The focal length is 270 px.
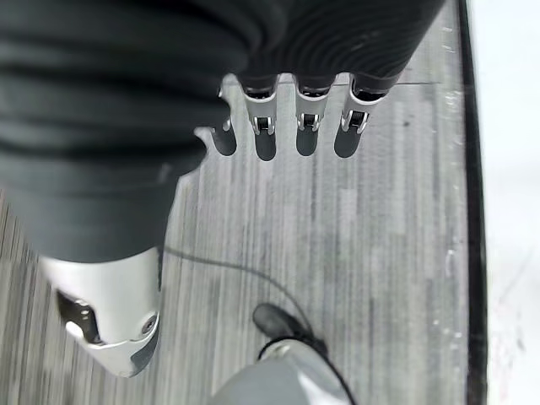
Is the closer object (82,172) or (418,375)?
(82,172)

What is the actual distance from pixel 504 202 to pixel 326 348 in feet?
1.54

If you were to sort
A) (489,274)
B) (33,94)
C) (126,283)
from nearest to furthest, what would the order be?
1. (33,94)
2. (126,283)
3. (489,274)

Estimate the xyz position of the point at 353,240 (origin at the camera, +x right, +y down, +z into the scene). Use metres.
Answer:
(0.226, 0.056, 0.620)

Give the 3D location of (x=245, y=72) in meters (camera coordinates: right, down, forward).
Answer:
(-0.003, -0.042, 0.078)

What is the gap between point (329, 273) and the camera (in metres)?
0.62

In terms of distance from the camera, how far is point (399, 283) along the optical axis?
601mm

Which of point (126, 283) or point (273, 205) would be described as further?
point (273, 205)

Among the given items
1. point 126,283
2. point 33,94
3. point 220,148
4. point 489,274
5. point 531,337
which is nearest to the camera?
point 33,94

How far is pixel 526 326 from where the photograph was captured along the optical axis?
464 mm

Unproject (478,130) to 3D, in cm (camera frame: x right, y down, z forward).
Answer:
(49.3, -19.2, 58.9)

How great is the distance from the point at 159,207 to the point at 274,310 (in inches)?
23.30

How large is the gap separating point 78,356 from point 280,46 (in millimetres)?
812

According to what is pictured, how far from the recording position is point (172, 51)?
46mm

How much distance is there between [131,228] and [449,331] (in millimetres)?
728

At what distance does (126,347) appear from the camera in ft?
0.32

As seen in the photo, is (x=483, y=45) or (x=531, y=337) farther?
(x=483, y=45)

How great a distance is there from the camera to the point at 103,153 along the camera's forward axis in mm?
47

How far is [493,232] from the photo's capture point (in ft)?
1.79

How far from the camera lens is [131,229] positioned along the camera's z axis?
0.06 metres

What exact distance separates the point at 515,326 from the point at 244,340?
1.738ft

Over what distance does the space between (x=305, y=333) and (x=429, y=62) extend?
2.388ft

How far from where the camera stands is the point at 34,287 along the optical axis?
67.1 centimetres
